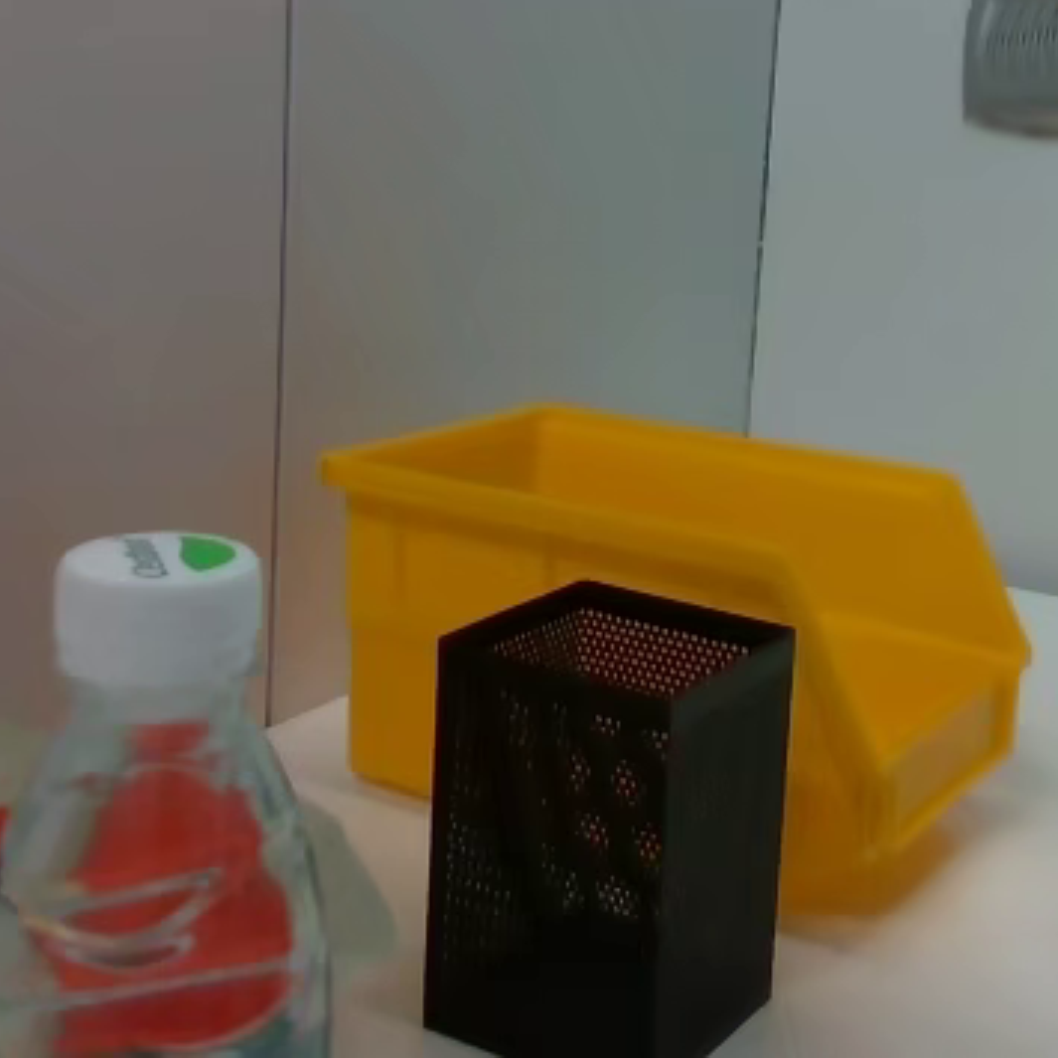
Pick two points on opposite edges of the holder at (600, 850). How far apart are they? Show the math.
Real size ~ 9.8 cm
Edge pixels: (429, 813), (780, 831)
Apparent size = sqrt((780 - 429)**2 + (831 - 813)**2) = 351 px
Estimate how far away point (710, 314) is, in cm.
99.0
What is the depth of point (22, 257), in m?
0.566
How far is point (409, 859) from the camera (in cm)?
59.8
